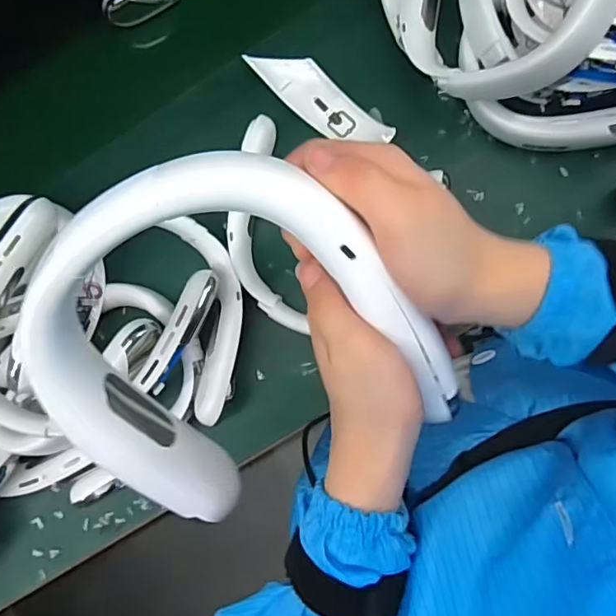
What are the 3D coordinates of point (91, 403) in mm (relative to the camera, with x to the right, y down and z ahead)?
(-112, 49, 273)

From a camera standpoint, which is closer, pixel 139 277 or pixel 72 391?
pixel 72 391

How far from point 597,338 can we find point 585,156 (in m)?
0.40

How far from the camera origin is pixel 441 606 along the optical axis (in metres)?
0.26

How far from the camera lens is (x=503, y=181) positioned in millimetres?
563

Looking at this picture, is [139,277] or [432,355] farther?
[139,277]

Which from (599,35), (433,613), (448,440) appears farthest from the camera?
(599,35)

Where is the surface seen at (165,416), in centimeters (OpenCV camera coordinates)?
(-8.7, 6.5, 32.4)

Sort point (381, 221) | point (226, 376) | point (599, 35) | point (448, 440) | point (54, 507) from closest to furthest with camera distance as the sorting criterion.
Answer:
point (381, 221)
point (448, 440)
point (599, 35)
point (226, 376)
point (54, 507)

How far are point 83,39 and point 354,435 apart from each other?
2.282ft

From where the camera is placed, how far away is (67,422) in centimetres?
26.5

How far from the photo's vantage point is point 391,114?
0.58 metres

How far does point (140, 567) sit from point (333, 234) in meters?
1.57

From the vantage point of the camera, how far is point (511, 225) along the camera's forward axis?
1.858ft

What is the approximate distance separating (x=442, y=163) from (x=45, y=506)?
1.916 ft

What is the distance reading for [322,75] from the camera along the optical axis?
56.8 cm

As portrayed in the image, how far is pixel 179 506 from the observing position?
316 millimetres

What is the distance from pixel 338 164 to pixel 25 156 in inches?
24.23

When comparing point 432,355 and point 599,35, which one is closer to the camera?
point 432,355

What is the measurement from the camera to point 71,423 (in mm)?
266

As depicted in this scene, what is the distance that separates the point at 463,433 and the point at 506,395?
0.133 ft

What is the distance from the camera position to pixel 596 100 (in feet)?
1.70

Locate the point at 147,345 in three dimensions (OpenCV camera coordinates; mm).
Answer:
(-158, 35, 517)
